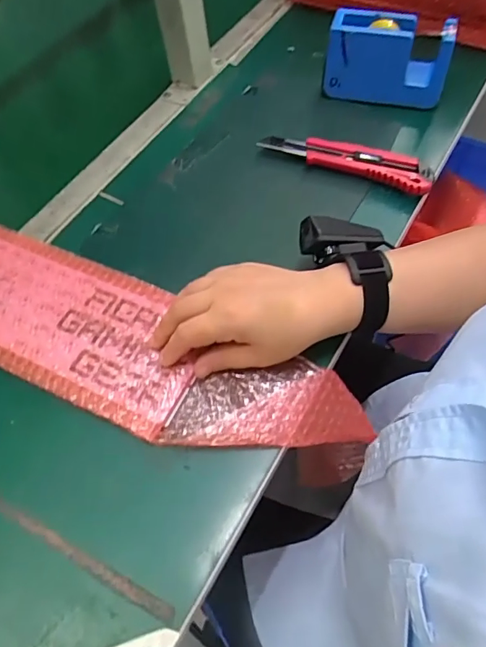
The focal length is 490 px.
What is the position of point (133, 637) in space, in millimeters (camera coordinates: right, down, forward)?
(-70, 199, 312)

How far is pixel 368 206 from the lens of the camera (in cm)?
48.4

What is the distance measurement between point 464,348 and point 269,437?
151 millimetres

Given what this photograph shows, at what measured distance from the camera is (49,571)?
337 mm

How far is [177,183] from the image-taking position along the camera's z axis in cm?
53.2

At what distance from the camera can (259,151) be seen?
0.532 m

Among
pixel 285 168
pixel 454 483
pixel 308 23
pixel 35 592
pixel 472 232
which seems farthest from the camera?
pixel 308 23

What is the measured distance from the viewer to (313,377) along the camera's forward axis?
15.37 inches

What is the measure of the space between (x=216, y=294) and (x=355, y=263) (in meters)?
0.109

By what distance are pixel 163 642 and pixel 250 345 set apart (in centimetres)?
20.3

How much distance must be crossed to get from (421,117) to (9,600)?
59.3 cm

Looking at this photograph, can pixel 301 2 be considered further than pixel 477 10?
Yes

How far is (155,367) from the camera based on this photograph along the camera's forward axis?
0.400 meters

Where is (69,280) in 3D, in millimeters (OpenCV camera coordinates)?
(-161, -40, 454)

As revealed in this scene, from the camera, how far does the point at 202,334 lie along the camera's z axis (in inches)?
14.28

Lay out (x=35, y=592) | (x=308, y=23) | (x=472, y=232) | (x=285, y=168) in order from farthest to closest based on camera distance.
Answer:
1. (x=308, y=23)
2. (x=285, y=168)
3. (x=472, y=232)
4. (x=35, y=592)

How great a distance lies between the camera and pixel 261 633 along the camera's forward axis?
0.480 m

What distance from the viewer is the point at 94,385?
396 millimetres

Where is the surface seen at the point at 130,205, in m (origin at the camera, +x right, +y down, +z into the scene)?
(-0.117, -0.123, 0.510)

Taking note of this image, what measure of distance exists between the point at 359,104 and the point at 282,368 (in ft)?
1.154

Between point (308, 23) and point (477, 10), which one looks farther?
point (308, 23)

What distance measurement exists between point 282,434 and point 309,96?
0.415 metres

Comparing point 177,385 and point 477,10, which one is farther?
point 477,10
